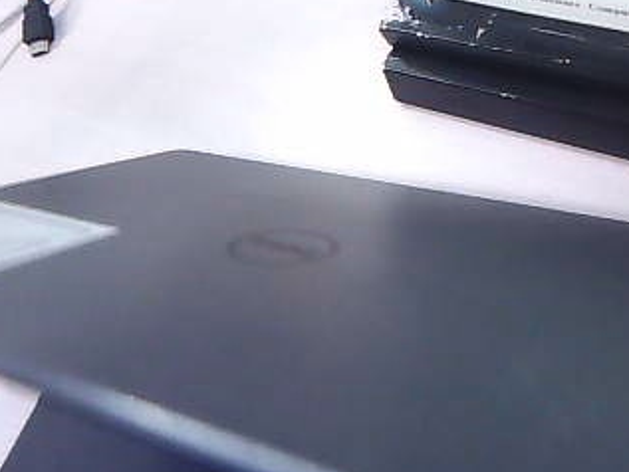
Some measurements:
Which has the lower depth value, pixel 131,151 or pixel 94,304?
pixel 94,304

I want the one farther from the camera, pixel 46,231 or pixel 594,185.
pixel 594,185

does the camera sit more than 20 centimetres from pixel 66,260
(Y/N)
Y

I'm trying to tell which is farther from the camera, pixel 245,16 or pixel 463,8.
pixel 245,16

